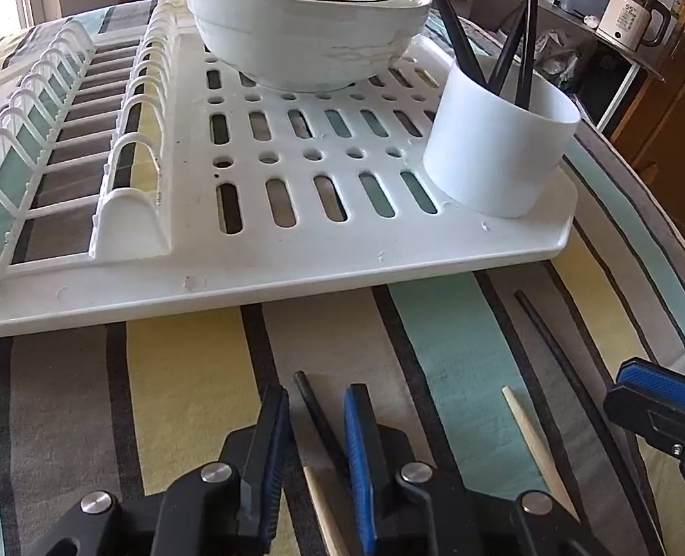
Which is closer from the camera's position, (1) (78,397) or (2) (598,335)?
(1) (78,397)

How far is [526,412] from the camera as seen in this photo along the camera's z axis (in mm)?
142

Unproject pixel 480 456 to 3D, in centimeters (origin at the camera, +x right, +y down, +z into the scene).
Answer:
(5.1, 6.4, 12.8)

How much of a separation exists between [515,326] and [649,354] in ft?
0.34

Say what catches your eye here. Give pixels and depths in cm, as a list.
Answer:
- white cup (499,154): 16.1 cm
- drying rack (261,270): 14.3 cm
- black chopstick (309,399): 12.9 cm

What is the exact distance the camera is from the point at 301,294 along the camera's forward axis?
141mm

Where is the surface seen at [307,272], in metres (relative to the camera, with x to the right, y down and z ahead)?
(-0.013, -0.002, 0.146)

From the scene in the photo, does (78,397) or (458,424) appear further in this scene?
(458,424)

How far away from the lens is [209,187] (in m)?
0.17

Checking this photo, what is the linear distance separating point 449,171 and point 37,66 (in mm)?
269

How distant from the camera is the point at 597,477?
13.0cm

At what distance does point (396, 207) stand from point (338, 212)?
28 millimetres

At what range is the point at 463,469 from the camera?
4.89 inches

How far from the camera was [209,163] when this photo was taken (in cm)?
17.9

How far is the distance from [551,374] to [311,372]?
0.11 m

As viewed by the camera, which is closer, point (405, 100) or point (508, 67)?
point (508, 67)

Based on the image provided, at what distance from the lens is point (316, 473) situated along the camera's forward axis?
11.6 centimetres

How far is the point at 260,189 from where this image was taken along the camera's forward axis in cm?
17.4
